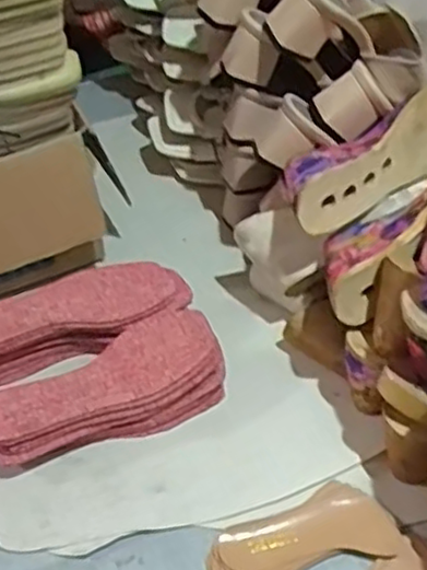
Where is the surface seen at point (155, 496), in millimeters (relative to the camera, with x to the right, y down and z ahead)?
(-54, 198, 676)

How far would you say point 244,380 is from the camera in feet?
2.545

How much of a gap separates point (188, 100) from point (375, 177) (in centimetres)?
33.3

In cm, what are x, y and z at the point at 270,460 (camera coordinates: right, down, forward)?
(5.5, 16.9, 70.2)

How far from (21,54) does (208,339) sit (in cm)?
32.0

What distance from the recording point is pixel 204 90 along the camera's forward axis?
0.968 meters

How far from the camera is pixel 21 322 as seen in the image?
740mm

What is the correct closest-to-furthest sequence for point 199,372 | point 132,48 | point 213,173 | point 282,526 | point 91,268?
point 282,526 < point 199,372 < point 91,268 < point 213,173 < point 132,48

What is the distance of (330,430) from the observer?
0.726m

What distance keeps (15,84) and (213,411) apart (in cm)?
37.2

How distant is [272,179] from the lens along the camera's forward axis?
86.1 centimetres

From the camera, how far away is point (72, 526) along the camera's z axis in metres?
0.649

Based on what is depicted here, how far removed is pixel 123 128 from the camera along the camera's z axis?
1.107 m

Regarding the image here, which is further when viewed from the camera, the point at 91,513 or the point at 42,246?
the point at 42,246

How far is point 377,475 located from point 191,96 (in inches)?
21.17

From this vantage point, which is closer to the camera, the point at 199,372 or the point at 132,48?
the point at 199,372

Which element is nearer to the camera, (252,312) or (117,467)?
(117,467)

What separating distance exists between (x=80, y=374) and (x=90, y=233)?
17.8 cm

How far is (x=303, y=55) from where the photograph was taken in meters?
0.758

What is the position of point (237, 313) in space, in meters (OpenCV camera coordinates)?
(0.027, 0.033, 0.839)

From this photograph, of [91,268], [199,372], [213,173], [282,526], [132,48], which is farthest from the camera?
[132,48]

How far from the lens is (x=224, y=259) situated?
3.004 feet

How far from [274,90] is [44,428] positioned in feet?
1.406
